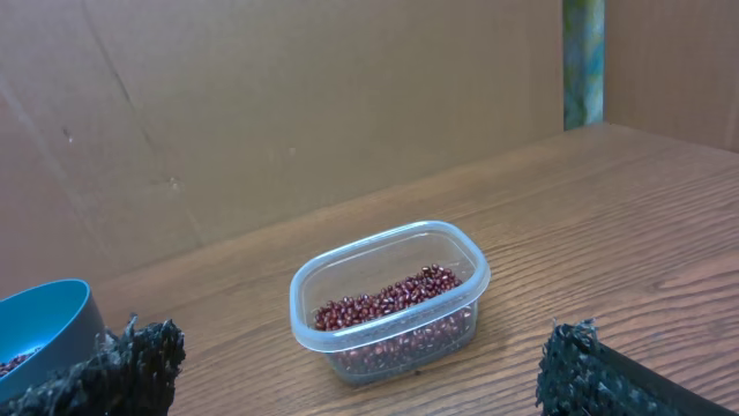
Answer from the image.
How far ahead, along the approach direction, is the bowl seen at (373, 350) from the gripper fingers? 13.8cm
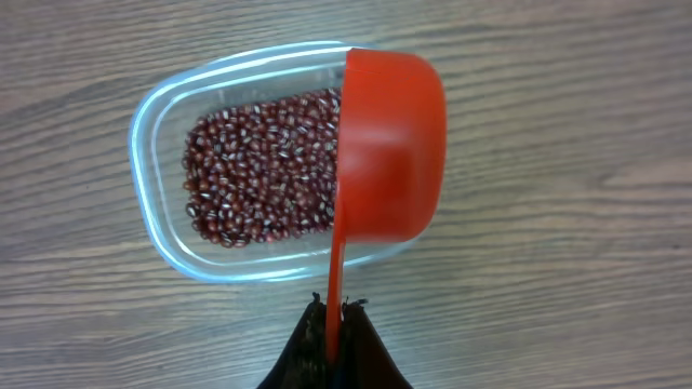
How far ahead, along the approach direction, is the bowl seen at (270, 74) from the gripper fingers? 11.9cm
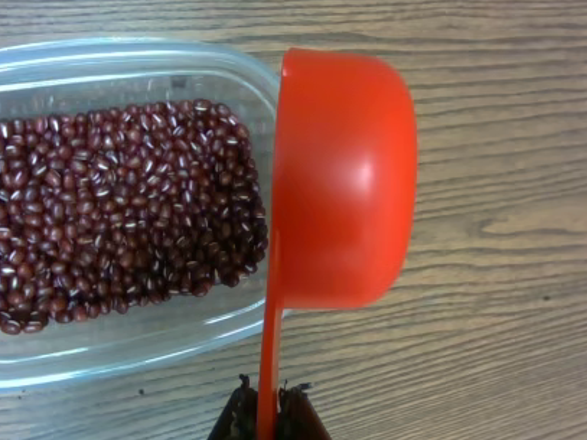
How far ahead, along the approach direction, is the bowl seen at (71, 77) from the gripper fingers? 10.2cm
